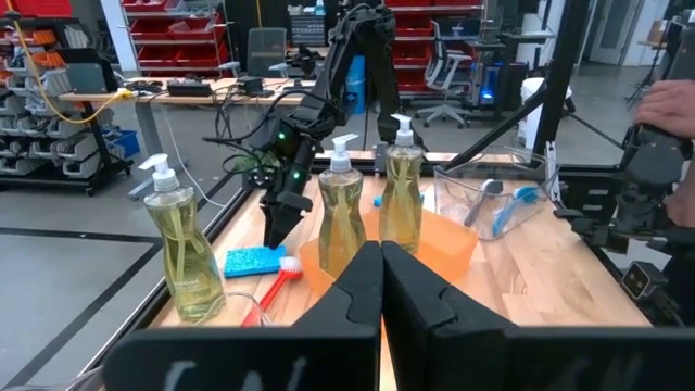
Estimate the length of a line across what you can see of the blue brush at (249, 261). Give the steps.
True span ≈ 9.3 cm
Endpoints: (225, 264), (279, 258)
Apparent span = √((279 − 225)² + (264 − 258)²) = 54 px
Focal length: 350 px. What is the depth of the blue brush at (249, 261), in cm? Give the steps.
Depth = focal length × true span / apparent span = 350 × 9.3 / 54 = 60.3 cm
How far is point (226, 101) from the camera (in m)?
2.093
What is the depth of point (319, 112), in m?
0.628
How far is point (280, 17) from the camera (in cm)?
407.7
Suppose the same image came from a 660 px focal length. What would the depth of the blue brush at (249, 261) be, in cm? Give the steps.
Depth = focal length × true span / apparent span = 660 × 9.3 / 54 = 113.7 cm
